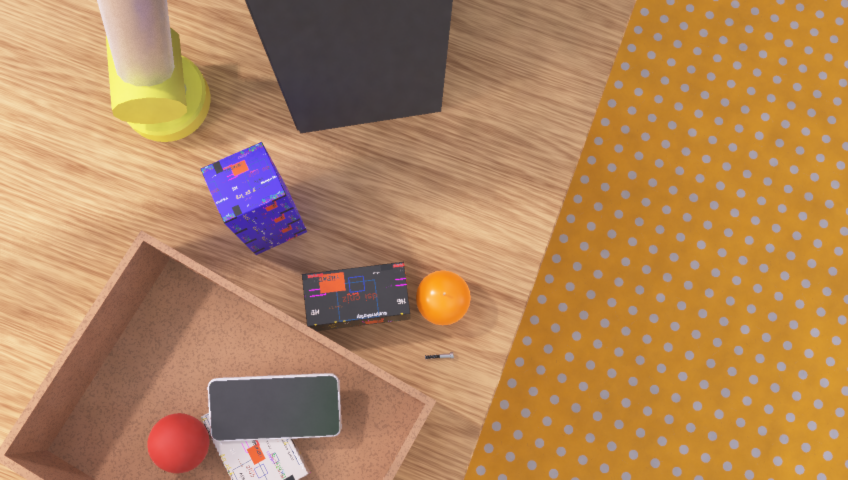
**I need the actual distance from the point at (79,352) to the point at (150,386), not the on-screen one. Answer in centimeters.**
Around 11.5 cm

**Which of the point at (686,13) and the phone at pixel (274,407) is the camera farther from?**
The point at (686,13)

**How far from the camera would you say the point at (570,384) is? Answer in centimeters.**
Around 174.5 cm

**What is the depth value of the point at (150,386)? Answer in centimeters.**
Around 108.8 cm

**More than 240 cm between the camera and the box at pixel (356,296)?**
No

